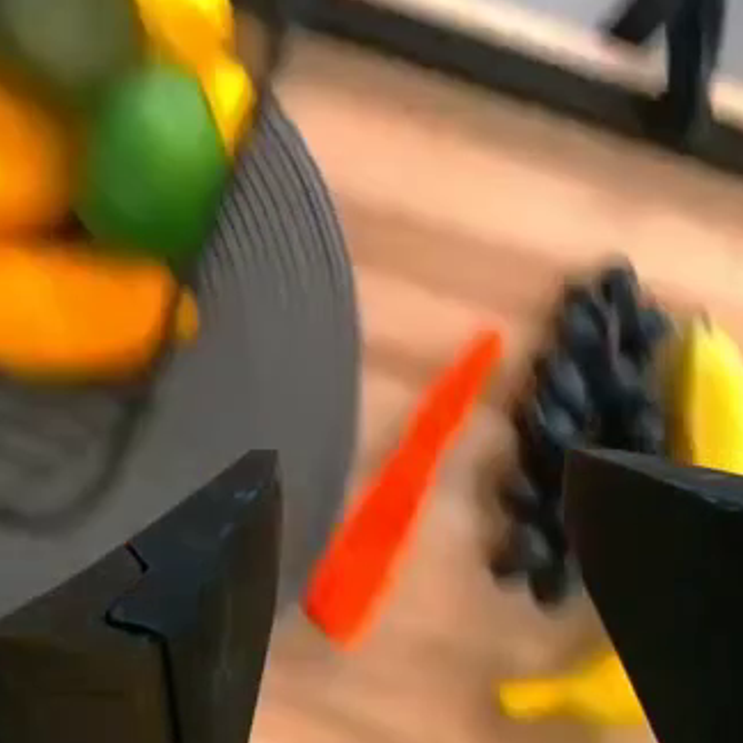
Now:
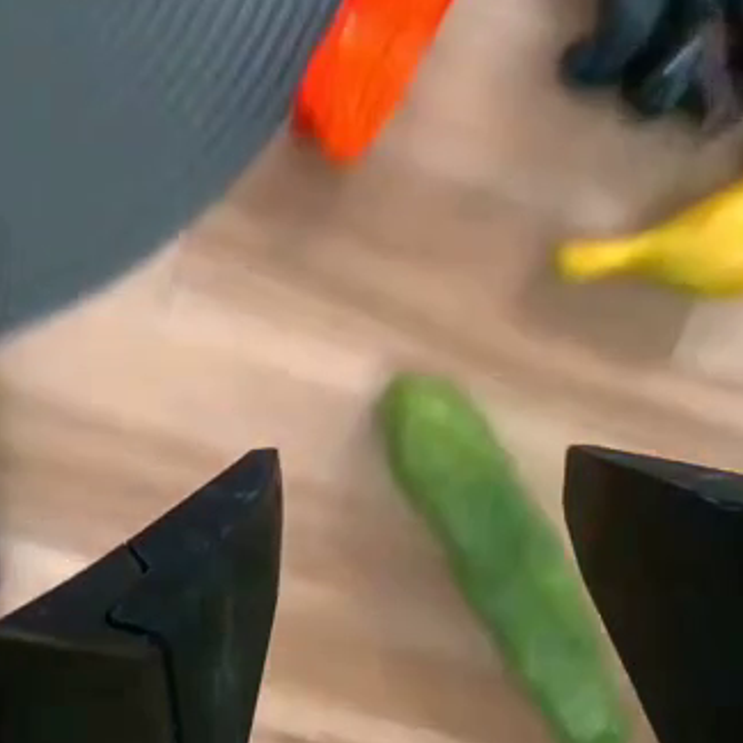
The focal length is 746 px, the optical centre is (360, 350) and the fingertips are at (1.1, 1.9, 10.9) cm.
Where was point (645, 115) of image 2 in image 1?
[549, 598]
